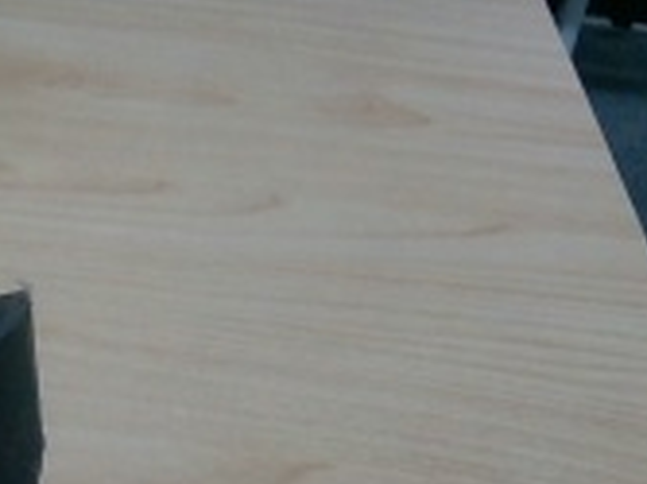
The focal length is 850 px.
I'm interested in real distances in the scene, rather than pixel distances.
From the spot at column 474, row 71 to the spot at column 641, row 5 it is 1935 mm.
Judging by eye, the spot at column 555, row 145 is 300 mm from the camera.
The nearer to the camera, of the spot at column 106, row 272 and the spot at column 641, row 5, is the spot at column 106, row 272.
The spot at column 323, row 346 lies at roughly 198 mm from the camera.
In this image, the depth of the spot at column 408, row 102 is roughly 312 mm.
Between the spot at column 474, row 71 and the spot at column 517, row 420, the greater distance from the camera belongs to the spot at column 474, row 71.
